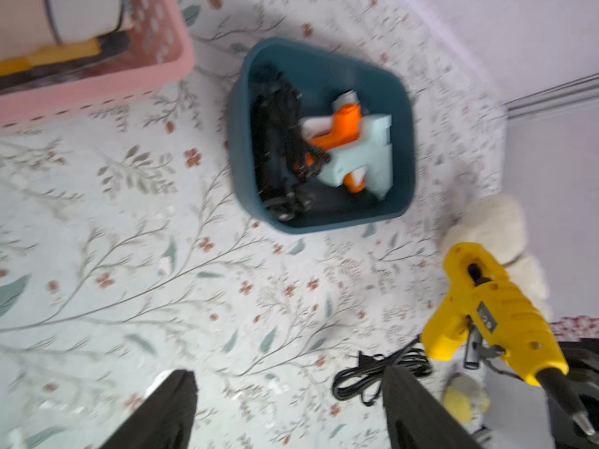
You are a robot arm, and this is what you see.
- What's the z-distance of the spot at x=430, y=212 from the camera? Measure in centimeters.
= 49
- Depth reading at the spot at x=39, y=339? Measure in centimeters.
= 20
- What's the distance to the spot at x=70, y=393 from the camera position? Measure in centimeters.
= 22
- If I'm looking through this camera, how far away is the spot at x=530, y=284? Measure in centimeters.
= 48
- Would you say the spot at x=197, y=183 is behind the spot at x=411, y=241, depth-wise, from the camera's view?
= no
- What's the distance from my viewpoint to the spot at x=475, y=45? Measure in centimeters.
= 55
- Calculate the distance from the spot at x=70, y=393 to the spot at x=530, y=284. Measure in centimeters.
= 63
